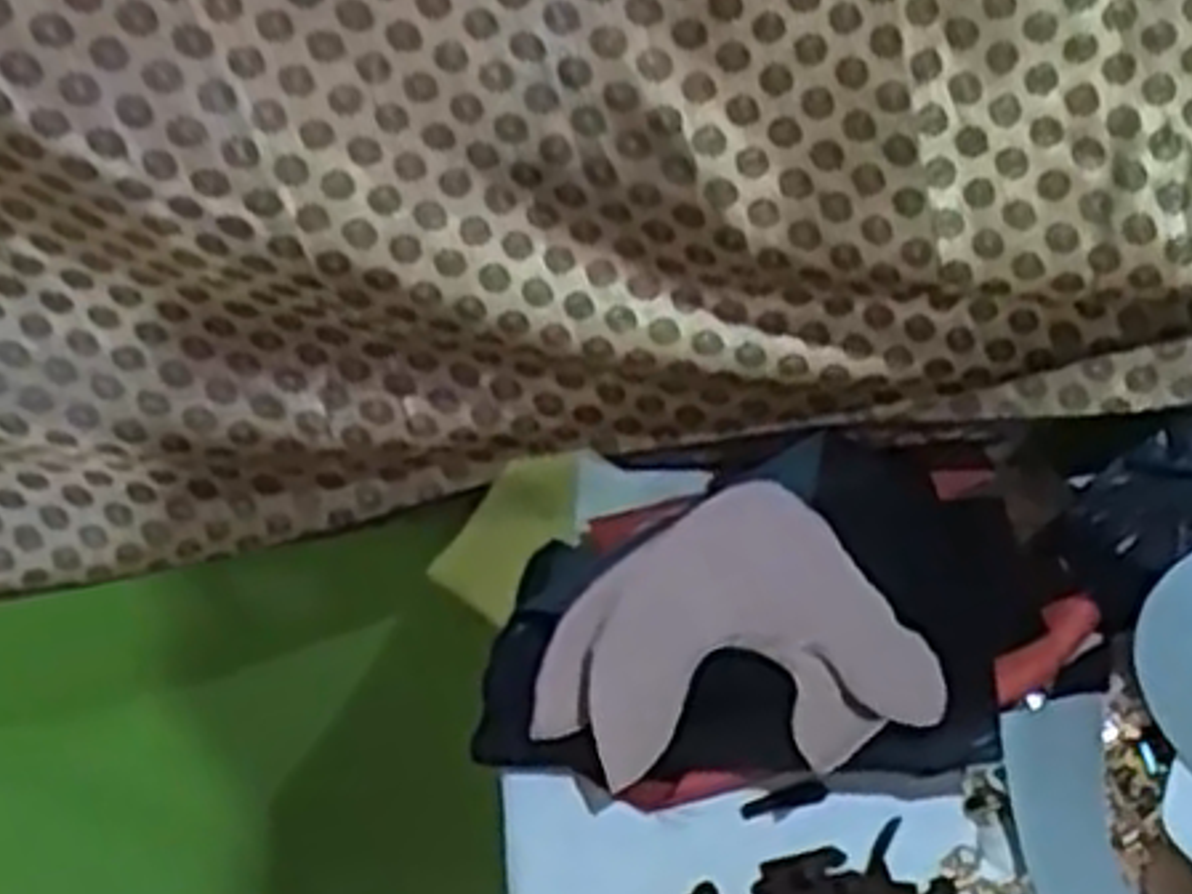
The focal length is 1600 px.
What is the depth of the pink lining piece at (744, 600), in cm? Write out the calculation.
Edge pixels: (533, 740), (818, 513)
Physical span: about 17.4 cm
Span in pixels = sqrt((818 - 533)^2 + (740 - 513)^2) = 364 px
Distance = focal length * physical span / span in pixels = 1600 * 17.4 / 364 = 76.5 cm
